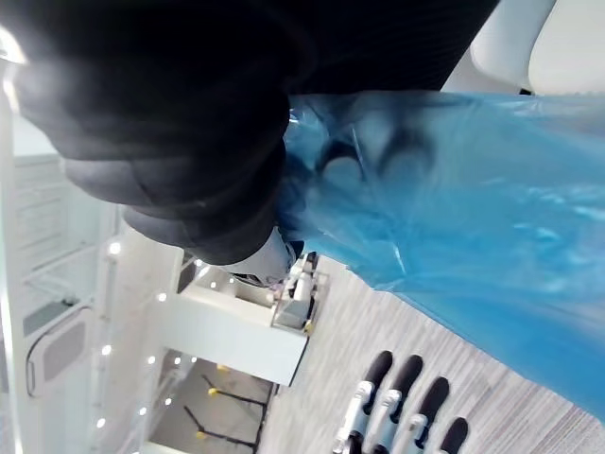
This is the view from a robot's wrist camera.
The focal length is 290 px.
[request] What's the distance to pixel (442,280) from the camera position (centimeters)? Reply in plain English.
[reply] 16.3 cm.
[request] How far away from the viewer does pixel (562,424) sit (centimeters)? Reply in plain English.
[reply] Roughly 73.3 cm from the viewpoint.
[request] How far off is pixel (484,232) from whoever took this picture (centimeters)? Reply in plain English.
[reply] That's 13.9 cm.
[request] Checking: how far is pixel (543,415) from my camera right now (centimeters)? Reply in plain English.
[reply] About 79.2 cm from the camera.
